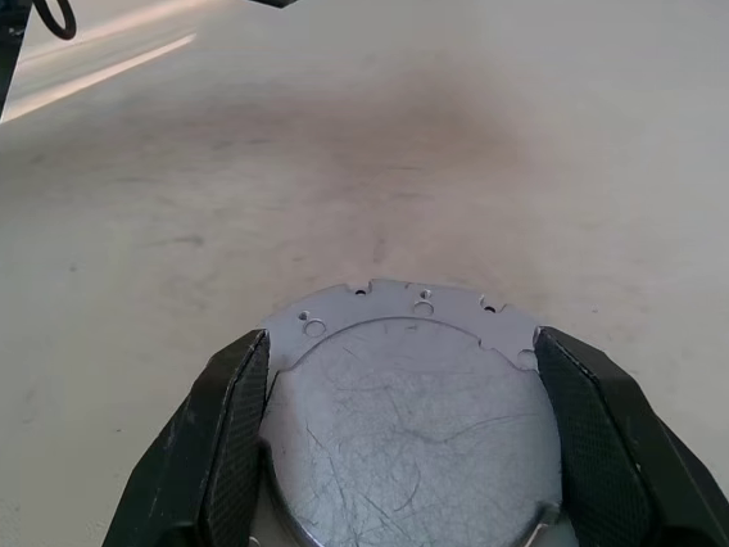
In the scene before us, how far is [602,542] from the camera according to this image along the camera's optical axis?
2.89 inches

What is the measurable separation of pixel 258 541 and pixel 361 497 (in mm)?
18

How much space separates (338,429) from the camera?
9.2 cm

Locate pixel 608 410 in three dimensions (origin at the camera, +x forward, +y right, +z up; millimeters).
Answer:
(76, 36, -20)

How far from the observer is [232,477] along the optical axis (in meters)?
0.073

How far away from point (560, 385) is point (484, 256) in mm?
102

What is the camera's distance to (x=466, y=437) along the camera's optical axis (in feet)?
0.302

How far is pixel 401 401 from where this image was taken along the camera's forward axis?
9.7 centimetres

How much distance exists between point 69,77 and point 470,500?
1.137ft

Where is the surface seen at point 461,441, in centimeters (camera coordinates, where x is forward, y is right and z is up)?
(9.2, 1.7, -3.0)

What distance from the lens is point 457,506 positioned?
0.084m

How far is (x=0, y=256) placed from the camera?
0.198 m

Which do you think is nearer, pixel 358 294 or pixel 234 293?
pixel 358 294

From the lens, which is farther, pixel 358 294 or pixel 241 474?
pixel 358 294

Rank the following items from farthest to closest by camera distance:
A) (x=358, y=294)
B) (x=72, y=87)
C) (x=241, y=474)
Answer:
1. (x=72, y=87)
2. (x=358, y=294)
3. (x=241, y=474)

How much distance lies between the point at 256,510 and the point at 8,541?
7.7cm

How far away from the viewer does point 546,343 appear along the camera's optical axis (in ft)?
0.333

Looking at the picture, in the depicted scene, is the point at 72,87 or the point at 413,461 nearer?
the point at 413,461

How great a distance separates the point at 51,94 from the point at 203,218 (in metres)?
0.172

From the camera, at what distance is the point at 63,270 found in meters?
0.191

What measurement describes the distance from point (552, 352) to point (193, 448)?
0.067m

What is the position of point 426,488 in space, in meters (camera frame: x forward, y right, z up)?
(0.086, 0.010, -0.036)

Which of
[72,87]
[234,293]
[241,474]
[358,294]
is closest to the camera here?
[241,474]
